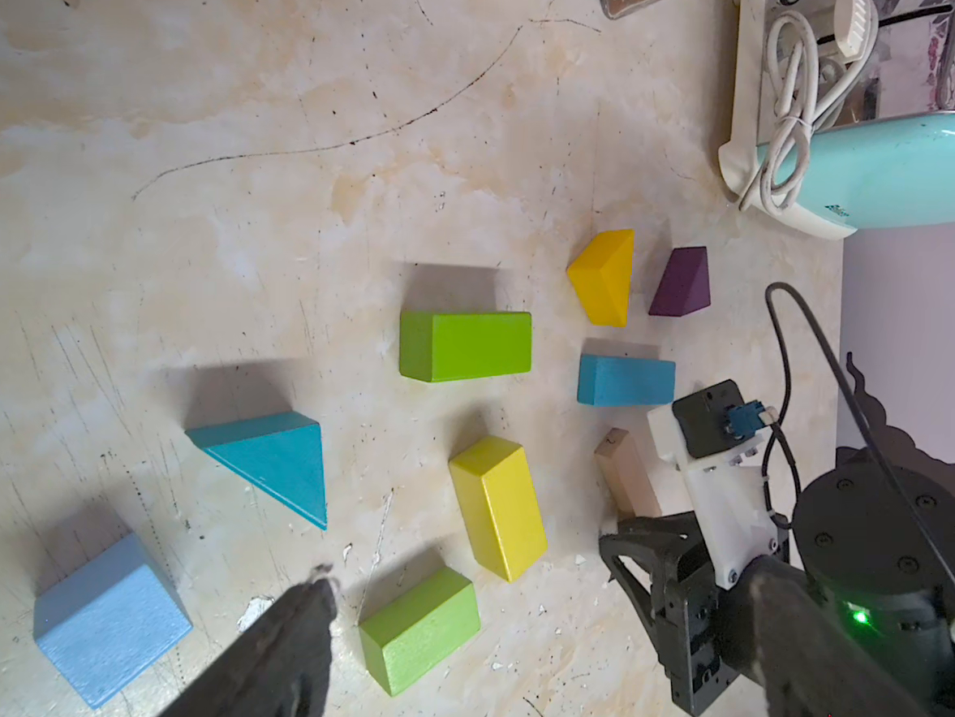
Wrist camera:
[request] Which direction should the light blue cube at (612, 379) be pushed, away from the camera or toward the camera, so it ends up the same distance from the lens as the light-blue block at (109, 616)?
[reply] toward the camera
[request] Suppose the picture is mirrored top-to-bottom. Is the light blue cube at (612, 379) then to the left or right of the light-blue block at (109, 616)?
[reply] right
[request] If the light-blue block at (109, 616) and the light blue cube at (612, 379) swapped places, which one would move rightward in the picture, the light blue cube at (612, 379) or the light-blue block at (109, 616)?
[reply] the light-blue block
[request] Which of the light blue cube at (612, 379) or the light-blue block at (109, 616) could a straight wire from the camera reach only using the longer length?
[reply] the light blue cube
